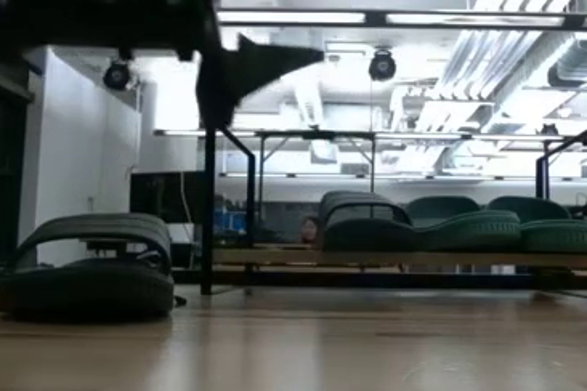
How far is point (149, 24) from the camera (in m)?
0.354
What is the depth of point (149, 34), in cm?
35.9
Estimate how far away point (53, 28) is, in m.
0.352
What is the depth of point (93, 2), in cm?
34.5
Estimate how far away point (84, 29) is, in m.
0.354
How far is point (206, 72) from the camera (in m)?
0.419
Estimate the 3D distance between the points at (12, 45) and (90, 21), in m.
0.053
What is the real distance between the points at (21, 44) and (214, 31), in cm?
12.6
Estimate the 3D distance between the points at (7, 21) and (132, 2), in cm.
8.4
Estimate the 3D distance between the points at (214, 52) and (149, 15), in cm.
6.1
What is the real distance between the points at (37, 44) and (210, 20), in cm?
12.1
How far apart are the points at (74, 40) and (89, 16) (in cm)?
2.5
